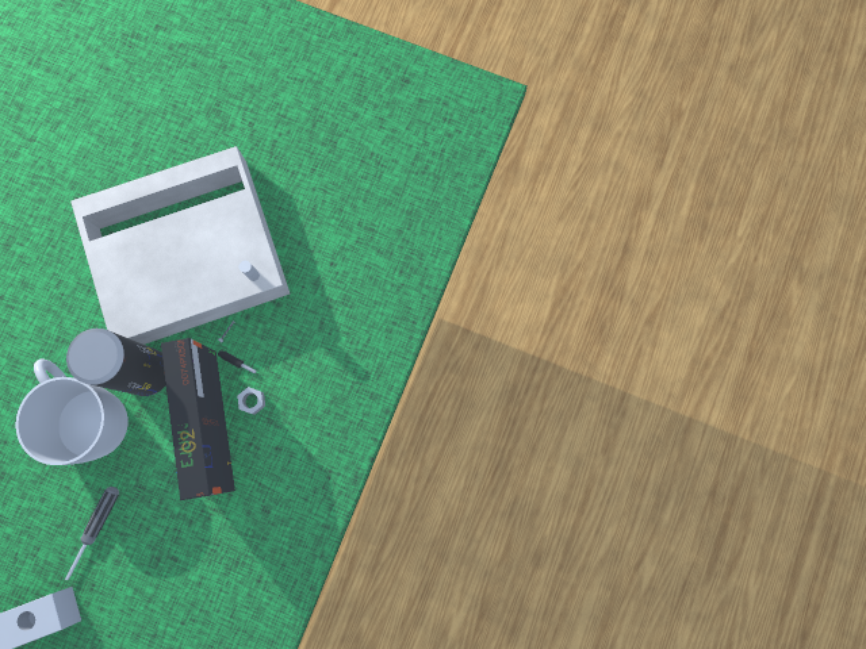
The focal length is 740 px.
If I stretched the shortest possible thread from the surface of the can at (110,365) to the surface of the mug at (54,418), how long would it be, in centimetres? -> 0.9
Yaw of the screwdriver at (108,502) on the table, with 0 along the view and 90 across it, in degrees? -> 24
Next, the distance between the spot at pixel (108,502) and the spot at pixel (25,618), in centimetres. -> 13.3
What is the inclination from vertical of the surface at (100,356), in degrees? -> 90
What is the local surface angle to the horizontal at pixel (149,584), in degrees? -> 0
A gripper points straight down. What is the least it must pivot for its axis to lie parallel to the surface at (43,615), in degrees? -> 90
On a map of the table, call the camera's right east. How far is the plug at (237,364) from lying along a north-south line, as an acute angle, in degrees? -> 63
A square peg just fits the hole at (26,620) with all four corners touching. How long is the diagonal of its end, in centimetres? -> 1.8
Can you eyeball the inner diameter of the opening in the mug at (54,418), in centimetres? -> 8.2
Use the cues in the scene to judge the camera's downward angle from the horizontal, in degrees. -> 80
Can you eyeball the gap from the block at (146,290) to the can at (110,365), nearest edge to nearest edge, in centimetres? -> 0.5
